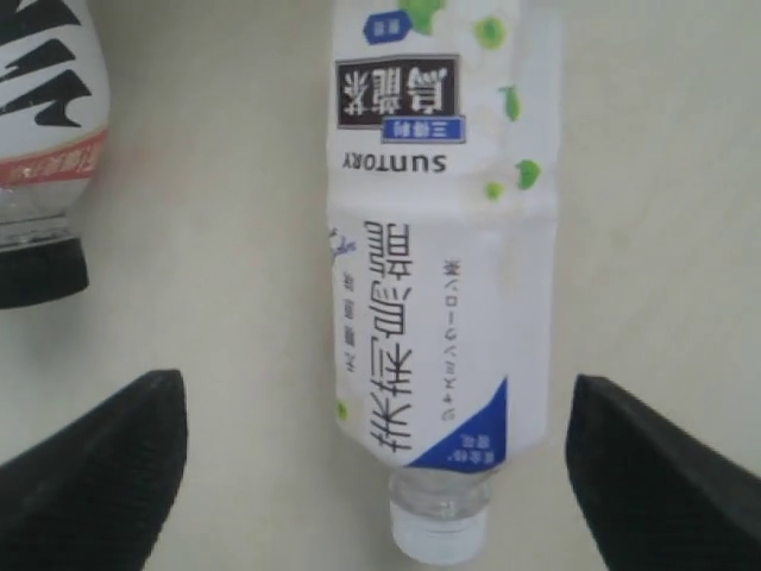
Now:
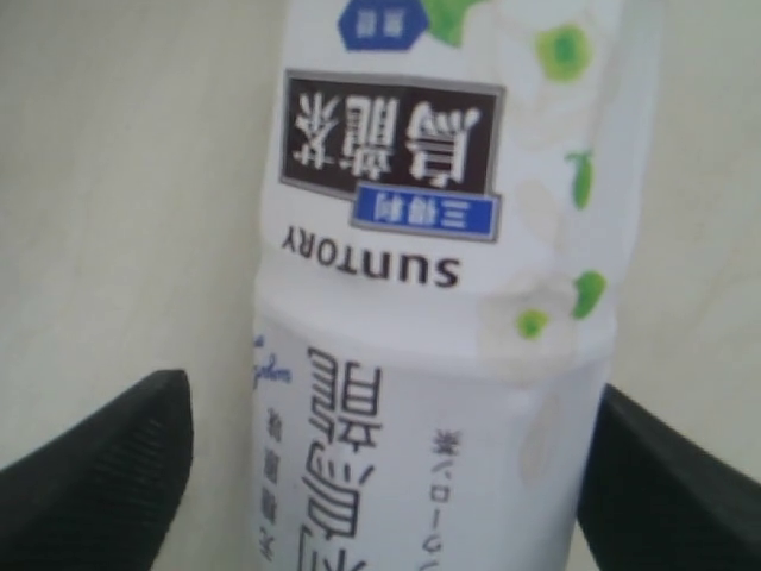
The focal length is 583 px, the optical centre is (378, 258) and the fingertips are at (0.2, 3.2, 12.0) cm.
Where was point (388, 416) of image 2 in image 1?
[415, 254]
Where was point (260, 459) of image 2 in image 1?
[341, 309]
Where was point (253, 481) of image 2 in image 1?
[338, 328]
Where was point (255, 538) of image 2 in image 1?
[342, 363]
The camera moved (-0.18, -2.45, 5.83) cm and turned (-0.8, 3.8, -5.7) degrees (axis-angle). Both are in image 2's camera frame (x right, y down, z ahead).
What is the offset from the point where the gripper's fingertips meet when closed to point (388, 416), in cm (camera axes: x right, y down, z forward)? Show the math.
Match in image 1: (415, 254)
Lens distortion: small
Corrected for the turn = (415, 254) rotated by (0.8, -3.8, 5.7) degrees = (377, 248)
Parallax in y = 248 − 416 = -168 px
Pixels from centre = 248 − 258 = -10 px
Depth = (focal length × move down − pixels from centre × move ahead) ÷ parallax = (583 × (-2.45) − (-10) × 5.83) ÷ (-168) = (-1428.35 − (-58.3)) ÷ (-168) = -1370.05 ÷ (-168) = 8.2 cm
Right of the camera = (x − centre x) × depth ÷ focal length = (388 − 378) × 8.2 ÷ 583 = 0.1 cm
Down from the camera = (y − centre y) × depth ÷ focal length = (416 − 258) × 8.2 ÷ 583 = 2.2 cm
From the fingertips = (right, down, depth) − fingertips = (0.1, 2.2, 8.2) − (0.2, 3.2, 12.0) = (-0.1, -1.0, -3.8) cm
Between the fingers? no
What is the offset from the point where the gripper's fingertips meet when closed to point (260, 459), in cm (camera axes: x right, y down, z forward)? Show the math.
Match in image 1: (341, 309)
Lens distortion: small
Corrected for the turn = (341, 309) rotated by (0.8, -3.8, 5.7) degrees = (298, 295)
Parallax in y = 295 − 459 = -164 px
Pixels from centre = 295 − 258 = 37 px
Depth = (focal length × move down − pixels from centre × move ahead) ÷ parallax = (583 × (-2.45) − 37 × 5.83) ÷ (-164) = (-1428.35 − 215.71) ÷ (-164) = -1644.06 ÷ (-164) = 10.0 cm
Right of the camera = (x − centre x) × depth ÷ focal length = (260 − 378) × 10.0 ÷ 583 = -2.0 cm
Down from the camera = (y − centre y) × depth ÷ focal length = (459 − 258) × 10.0 ÷ 583 = 3.4 cm
From the fingertips = (right, down, depth) − fingertips = (-2.0, 3.4, 10.0) − (0.2, 3.2, 12.0) = (-2.2, 0.2, -2.0) cm
Between the fingers? maybe
